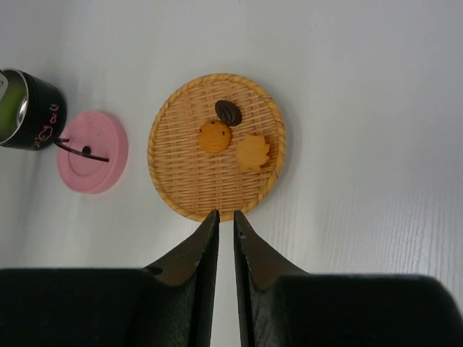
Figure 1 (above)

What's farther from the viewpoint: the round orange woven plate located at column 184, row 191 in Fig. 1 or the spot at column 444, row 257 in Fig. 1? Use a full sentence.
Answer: Looking at the round orange woven plate located at column 184, row 191 in Fig. 1 and the spot at column 444, row 257 in Fig. 1, the one further back is the round orange woven plate located at column 184, row 191 in Fig. 1.
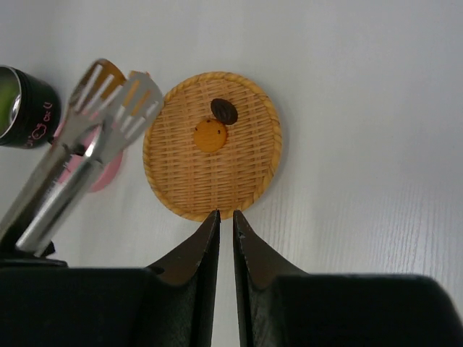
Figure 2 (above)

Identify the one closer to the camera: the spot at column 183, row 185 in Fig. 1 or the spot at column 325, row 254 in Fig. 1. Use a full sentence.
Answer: For the spot at column 183, row 185 in Fig. 1 versus the spot at column 325, row 254 in Fig. 1, closer to the camera is the spot at column 325, row 254 in Fig. 1.
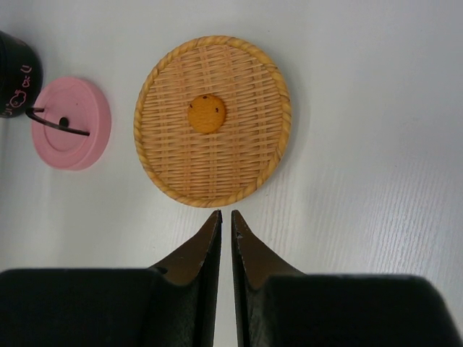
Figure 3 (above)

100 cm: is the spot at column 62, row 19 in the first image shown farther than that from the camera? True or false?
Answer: false
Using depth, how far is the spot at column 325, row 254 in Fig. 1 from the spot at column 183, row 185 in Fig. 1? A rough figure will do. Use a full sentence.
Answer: The real-world distance between the spot at column 325, row 254 in Fig. 1 and the spot at column 183, row 185 in Fig. 1 is approximately 18 cm.
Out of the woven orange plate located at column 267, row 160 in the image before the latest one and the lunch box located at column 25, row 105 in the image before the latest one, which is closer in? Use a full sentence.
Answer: Between the woven orange plate located at column 267, row 160 in the image before the latest one and the lunch box located at column 25, row 105 in the image before the latest one, the one closer to the camera is the woven orange plate.
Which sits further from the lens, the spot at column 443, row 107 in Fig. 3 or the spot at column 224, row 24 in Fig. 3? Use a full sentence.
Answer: Between the spot at column 224, row 24 in Fig. 3 and the spot at column 443, row 107 in Fig. 3, the object deeper in the scene is the spot at column 224, row 24 in Fig. 3.
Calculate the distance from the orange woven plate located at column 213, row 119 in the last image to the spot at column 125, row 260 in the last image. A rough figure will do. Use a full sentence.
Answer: The 3D distance between the orange woven plate located at column 213, row 119 in the last image and the spot at column 125, row 260 in the last image comes to 21 cm.
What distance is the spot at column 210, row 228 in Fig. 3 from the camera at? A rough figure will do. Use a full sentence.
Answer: Measured from the camera, the spot at column 210, row 228 in Fig. 3 is 11 cm away.
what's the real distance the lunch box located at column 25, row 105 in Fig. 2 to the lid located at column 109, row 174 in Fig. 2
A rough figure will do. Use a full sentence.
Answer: The distance separating the lunch box located at column 25, row 105 in Fig. 2 and the lid located at column 109, row 174 in Fig. 2 is roughly 16 cm.
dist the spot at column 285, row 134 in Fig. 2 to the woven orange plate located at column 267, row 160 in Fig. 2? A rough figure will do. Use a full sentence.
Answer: The actual distance between the spot at column 285, row 134 in Fig. 2 and the woven orange plate located at column 267, row 160 in Fig. 2 is close to 4 cm.
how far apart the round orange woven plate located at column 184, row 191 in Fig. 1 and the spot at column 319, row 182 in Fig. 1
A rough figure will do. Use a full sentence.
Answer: The distance separating the round orange woven plate located at column 184, row 191 in Fig. 1 and the spot at column 319, row 182 in Fig. 1 is roughly 16 cm.
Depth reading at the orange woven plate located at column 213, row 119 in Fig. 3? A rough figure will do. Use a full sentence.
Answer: The z-distance from the camera to the orange woven plate located at column 213, row 119 in Fig. 3 is 30 cm.
